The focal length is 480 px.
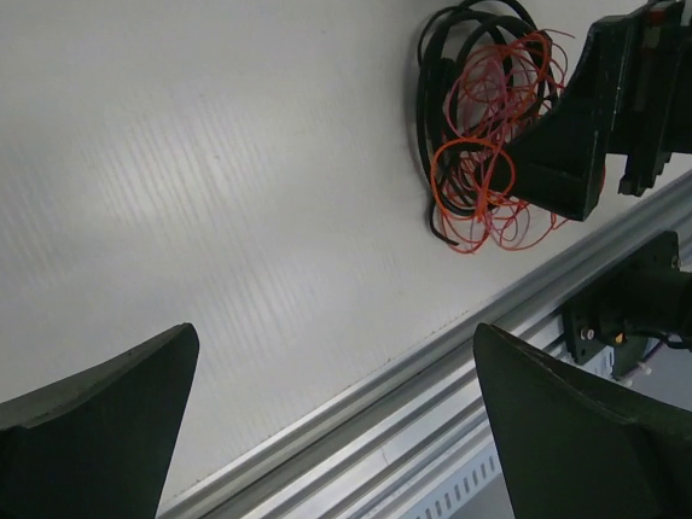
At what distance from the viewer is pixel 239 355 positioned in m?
0.28

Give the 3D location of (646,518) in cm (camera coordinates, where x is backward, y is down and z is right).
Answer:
(-6.6, 3.7, 4.3)

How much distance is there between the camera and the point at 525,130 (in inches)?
11.01

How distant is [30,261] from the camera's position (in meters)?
0.22

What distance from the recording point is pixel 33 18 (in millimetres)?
214

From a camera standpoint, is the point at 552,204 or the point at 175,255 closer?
the point at 175,255

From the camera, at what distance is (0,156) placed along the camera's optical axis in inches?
8.37

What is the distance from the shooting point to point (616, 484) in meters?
0.07

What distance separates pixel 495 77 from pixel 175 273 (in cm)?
26.7

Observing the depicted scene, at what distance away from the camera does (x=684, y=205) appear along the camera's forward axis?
54.9 cm

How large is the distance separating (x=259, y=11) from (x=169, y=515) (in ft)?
0.97

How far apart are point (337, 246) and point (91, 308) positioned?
14.9 centimetres

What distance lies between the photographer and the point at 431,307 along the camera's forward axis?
14.27 inches

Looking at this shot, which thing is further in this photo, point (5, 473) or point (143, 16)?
point (143, 16)

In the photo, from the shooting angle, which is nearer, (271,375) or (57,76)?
(57,76)

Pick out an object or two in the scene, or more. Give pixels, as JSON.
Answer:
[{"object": "cables", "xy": [481, 163]}]

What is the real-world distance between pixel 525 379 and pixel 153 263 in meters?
0.21

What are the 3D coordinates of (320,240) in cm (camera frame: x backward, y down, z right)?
(-30.5, -1.2, -1.6)
